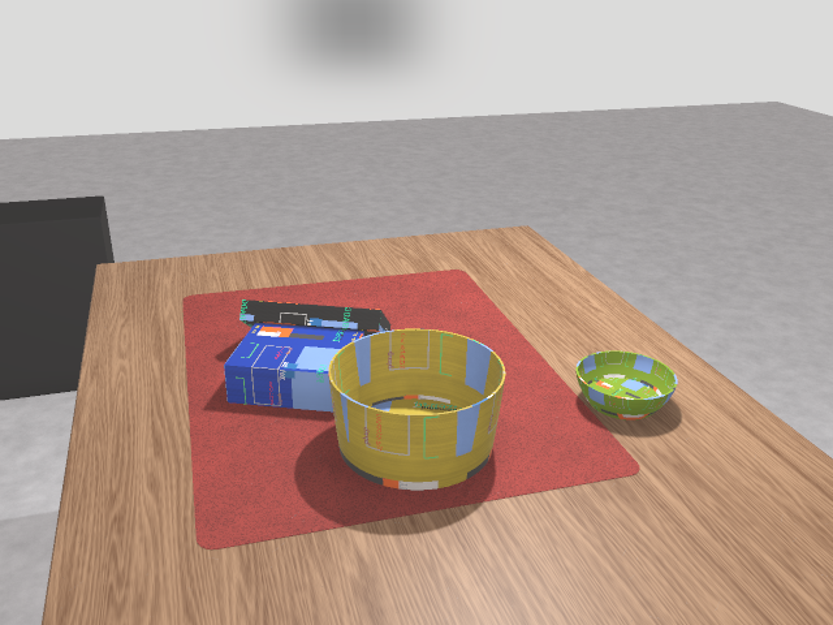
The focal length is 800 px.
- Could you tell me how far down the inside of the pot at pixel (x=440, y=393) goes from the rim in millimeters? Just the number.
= 80
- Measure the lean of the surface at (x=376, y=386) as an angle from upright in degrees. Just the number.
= 6
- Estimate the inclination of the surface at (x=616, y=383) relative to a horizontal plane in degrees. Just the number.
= 2
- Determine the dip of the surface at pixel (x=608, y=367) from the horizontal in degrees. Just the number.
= 64
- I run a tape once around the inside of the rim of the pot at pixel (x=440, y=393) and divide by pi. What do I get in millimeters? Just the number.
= 165
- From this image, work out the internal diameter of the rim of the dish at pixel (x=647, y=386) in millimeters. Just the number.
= 102
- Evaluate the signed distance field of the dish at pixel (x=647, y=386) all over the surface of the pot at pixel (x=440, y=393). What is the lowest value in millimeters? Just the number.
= 107
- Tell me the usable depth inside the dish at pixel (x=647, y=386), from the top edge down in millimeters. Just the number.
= 27
